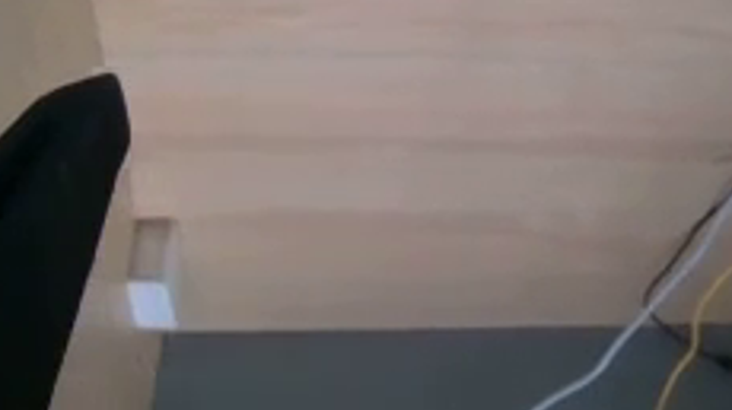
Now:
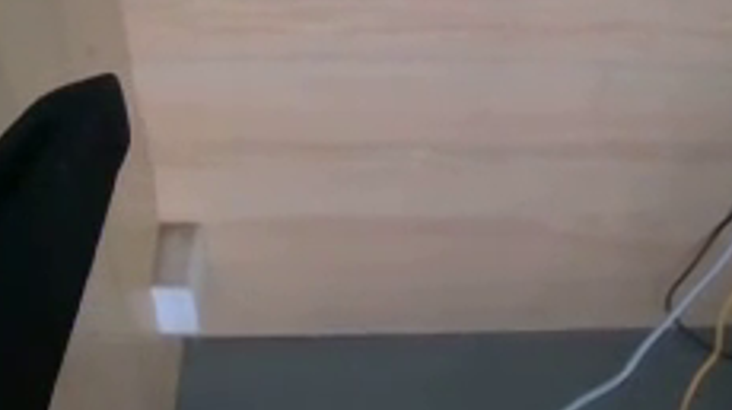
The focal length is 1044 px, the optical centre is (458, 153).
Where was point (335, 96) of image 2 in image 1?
[307, 91]
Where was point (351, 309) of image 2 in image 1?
[328, 305]
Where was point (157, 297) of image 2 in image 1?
[133, 292]
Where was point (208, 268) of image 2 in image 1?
[184, 263]
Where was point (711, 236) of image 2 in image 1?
[688, 234]
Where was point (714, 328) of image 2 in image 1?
[690, 326]
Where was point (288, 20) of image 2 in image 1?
[258, 14]
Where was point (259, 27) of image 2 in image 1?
[229, 20]
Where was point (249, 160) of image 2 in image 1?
[222, 154]
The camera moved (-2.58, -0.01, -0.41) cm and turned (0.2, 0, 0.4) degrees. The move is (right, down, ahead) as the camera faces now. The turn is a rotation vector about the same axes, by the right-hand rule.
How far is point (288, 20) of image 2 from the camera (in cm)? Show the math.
In image 1: (258, 14)
Lens distortion: small
With the camera's turn undone = (258, 14) rotated by (-0.2, 0, -0.4) degrees = (257, 19)
Parallax in x = 257 - 288 = -31 px
Pixels from centre = 257 - 458 = -201 px
Depth = (focal length * move right - pixels from centre * move ahead) / parallax = (1044 * (-2.58) - (-201) * (-0.41)) / (-31) = (-2693.52 - 82.41) / (-31) = -2775.93 / (-31) = 89.5 cm
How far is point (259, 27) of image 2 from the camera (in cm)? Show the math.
In image 1: (229, 20)
Lens distortion: small
With the camera's turn undone = (229, 20) rotated by (-0.2, 0, -0.4) degrees = (228, 25)
Parallax in x = 228 - 259 = -31 px
Pixels from centre = 228 - 458 = -230 px
Depth = (focal length * move right - pixels from centre * move ahead) / parallax = (1044 * (-2.58) - (-230) * (-0.41)) / (-31) = (-2693.52 - 94.3) / (-31) = -2787.82 / (-31) = 89.9 cm
